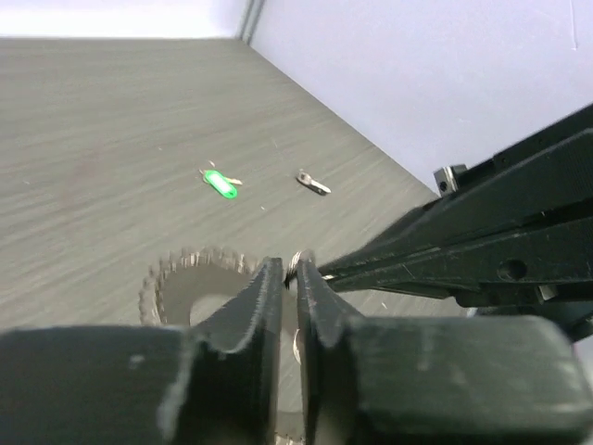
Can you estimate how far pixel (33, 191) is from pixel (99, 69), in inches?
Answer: Roughly 10.3 in
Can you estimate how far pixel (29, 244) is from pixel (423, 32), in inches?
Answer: Roughly 26.3 in
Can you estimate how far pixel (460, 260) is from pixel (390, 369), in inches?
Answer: Roughly 5.0 in
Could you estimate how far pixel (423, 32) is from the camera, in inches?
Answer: Roughly 25.3 in
